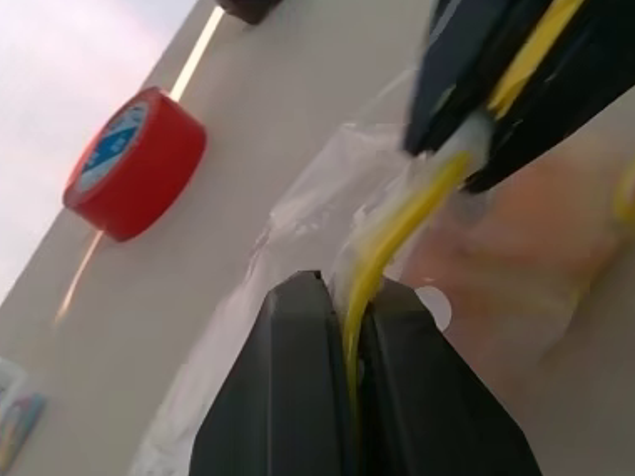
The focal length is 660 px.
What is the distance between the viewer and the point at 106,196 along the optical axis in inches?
16.75

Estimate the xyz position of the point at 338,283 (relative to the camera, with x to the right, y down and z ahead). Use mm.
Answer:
(2, 6, 83)

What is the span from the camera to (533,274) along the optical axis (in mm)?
180

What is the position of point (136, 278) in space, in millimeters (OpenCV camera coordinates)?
(-115, 26, 409)

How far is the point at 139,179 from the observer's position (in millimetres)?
425

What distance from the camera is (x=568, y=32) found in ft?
0.294

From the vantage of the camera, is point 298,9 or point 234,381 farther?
point 298,9

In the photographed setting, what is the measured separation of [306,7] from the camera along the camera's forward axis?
471 mm

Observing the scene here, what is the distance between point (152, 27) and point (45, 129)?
0.198 meters

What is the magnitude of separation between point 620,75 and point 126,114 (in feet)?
1.426

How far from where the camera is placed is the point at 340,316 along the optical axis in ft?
0.259

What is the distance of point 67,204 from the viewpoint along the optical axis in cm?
44.9

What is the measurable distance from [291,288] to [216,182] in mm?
336

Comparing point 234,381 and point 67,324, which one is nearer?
point 234,381

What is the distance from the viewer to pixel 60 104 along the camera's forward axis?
791 mm

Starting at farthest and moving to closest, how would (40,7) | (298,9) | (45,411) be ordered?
(40,7)
(298,9)
(45,411)

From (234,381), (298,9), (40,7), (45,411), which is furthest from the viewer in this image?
(40,7)

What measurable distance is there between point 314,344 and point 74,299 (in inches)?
16.76

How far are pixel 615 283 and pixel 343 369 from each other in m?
0.131

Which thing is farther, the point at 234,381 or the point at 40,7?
the point at 40,7

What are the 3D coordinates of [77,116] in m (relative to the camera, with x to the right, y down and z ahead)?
(-0.300, -0.152, 0.803)

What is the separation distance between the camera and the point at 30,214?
30.67 inches

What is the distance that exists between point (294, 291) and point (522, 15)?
0.144ft
